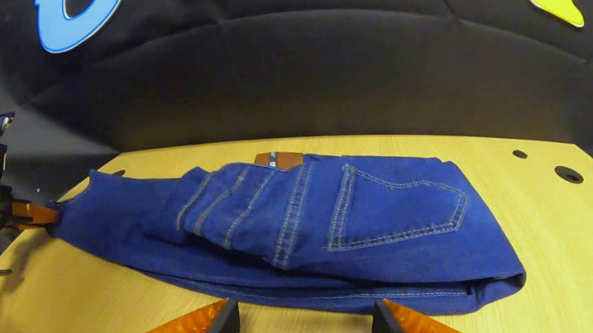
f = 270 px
Query: Along the viewing direction, how far away is the spot at pixel (384, 73)?
Result: 36.2 cm
Query: Which object, the spot at pixel (95, 145) or the spot at pixel (92, 278), has more distance to the camera?
Result: The spot at pixel (95, 145)
Query: Quick check: how far is the spot at pixel (95, 145) from the spot at pixel (92, 278)?
Result: 46.3 cm
Query: What distance separates the spot at pixel (384, 73) from the spot at pixel (251, 238)?
Result: 32.1 cm
Query: For the log: distance between the spot at pixel (414, 88) and the spot at pixel (497, 83)?
Result: 14.7 cm
